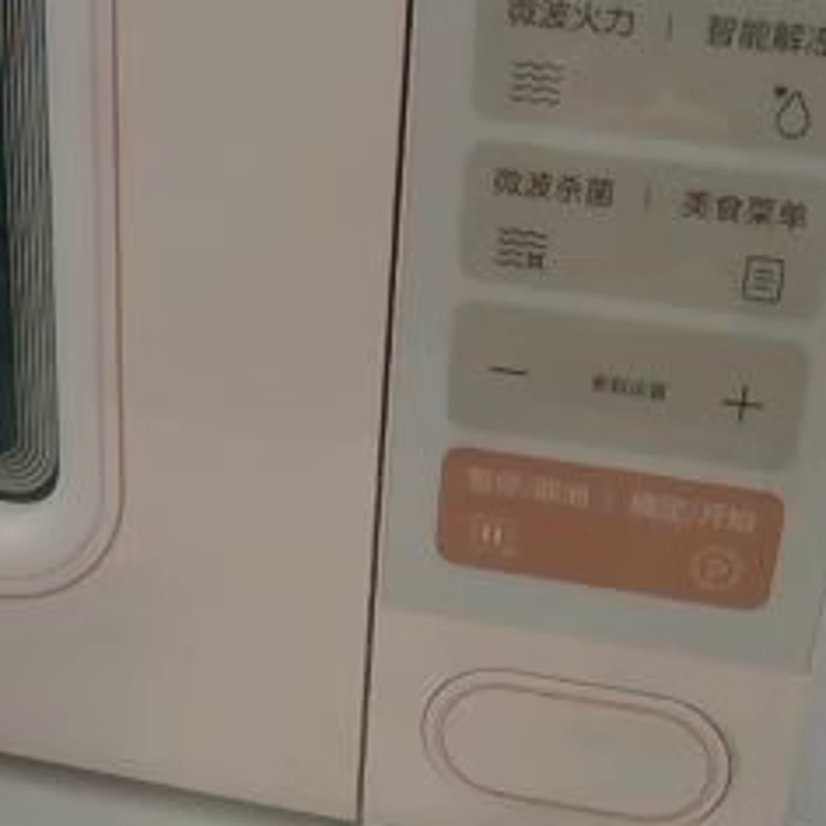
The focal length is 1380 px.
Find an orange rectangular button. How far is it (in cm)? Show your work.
Position in the image: (561, 523)
Endpoints: (438, 504), (778, 554)
Apparent span = sqrt((778 - 438)**2 + (554 - 504)**2) = 344 px
Actual span ~ 5.9 cm
Depth = focal length * actual span / apparent span = 1380 * 5.9 / 344 = 23.7 cm
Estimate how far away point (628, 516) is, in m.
0.238
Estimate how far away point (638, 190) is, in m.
0.217
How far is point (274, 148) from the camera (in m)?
0.227
